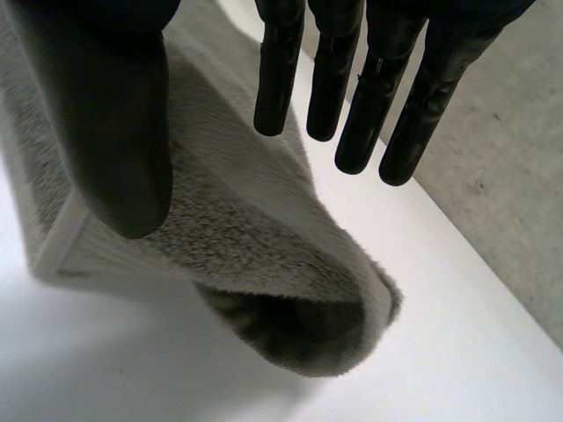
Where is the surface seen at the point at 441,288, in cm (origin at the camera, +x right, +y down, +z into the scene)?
(18.9, 9.4, 40.1)

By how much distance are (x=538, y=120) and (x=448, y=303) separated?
1.181ft

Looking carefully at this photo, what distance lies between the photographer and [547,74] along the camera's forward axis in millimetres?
529

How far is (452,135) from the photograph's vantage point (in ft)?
2.029

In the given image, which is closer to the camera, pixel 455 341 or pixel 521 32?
pixel 455 341

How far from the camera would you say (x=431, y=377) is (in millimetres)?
281

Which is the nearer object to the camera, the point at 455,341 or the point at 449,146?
the point at 455,341

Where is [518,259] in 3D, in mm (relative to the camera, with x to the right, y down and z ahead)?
(389, 84, 557)

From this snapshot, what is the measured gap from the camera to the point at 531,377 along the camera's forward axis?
39.5cm

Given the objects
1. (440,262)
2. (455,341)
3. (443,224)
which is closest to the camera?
(455,341)

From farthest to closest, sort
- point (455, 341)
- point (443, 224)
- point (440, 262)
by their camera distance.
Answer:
point (443, 224) → point (440, 262) → point (455, 341)

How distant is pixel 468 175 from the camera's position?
1.976 ft

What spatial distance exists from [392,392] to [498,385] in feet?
0.544

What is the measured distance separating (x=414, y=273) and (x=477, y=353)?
98mm

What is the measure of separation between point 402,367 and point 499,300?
0.323 meters

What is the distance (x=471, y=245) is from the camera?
598 mm

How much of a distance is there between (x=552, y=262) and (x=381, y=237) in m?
0.335

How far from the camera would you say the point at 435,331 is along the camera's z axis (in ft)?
1.093

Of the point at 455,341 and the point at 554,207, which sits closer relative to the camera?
the point at 455,341

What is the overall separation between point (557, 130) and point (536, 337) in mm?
310

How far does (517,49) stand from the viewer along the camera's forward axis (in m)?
0.553

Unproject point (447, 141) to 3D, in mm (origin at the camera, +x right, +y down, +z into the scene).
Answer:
(306, -121, 624)

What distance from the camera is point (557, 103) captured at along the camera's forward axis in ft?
1.713
